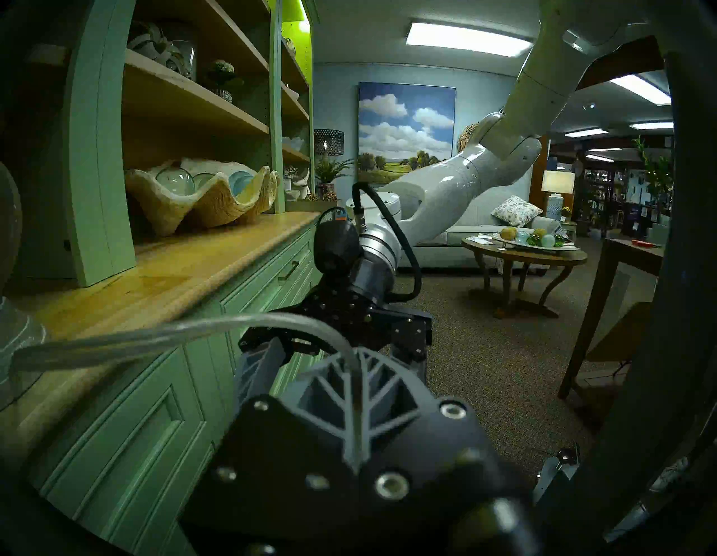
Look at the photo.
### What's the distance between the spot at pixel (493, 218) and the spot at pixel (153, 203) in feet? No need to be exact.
11 feet

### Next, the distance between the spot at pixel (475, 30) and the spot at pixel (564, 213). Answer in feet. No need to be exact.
7 feet

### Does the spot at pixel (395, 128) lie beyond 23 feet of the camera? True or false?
false

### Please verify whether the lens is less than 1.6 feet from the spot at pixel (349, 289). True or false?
true

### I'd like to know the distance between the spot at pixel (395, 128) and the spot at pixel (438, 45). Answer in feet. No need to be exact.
3 feet

